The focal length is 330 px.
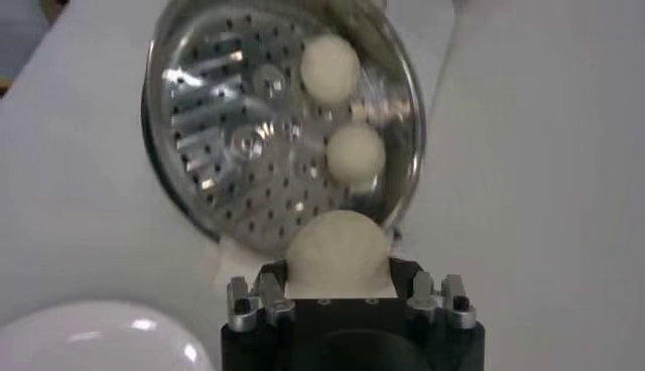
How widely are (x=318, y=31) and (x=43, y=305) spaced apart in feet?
1.502

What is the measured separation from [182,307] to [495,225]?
1.542ft

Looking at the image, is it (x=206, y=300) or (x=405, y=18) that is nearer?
(x=206, y=300)

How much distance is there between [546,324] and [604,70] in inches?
14.23

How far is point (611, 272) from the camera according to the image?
36.9 centimetres

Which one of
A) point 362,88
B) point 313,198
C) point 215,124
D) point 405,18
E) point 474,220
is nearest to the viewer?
point 215,124

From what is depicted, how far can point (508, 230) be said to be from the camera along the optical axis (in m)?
0.486

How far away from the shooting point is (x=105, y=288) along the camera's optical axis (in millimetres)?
408

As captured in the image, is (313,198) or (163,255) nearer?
(313,198)

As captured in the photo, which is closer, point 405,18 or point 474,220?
point 474,220

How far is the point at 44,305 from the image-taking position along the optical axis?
378 millimetres

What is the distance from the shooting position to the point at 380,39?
38.7cm

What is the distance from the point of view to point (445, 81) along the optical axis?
0.732m

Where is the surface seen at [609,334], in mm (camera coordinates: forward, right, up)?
(350, 302, -152)

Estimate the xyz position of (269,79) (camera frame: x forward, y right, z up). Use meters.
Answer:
(0.377, -0.063, 0.128)

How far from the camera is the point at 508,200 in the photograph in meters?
0.505

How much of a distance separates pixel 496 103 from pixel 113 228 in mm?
638

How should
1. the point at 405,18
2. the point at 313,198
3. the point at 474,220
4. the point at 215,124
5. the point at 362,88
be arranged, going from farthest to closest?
1. the point at 405,18
2. the point at 474,220
3. the point at 362,88
4. the point at 313,198
5. the point at 215,124

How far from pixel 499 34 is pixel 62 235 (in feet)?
2.624

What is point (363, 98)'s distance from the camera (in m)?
0.434

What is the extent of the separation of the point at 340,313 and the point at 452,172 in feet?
1.716

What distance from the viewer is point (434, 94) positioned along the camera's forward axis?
2.394 ft

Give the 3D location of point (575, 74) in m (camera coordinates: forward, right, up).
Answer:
(0.497, 0.380, 0.178)
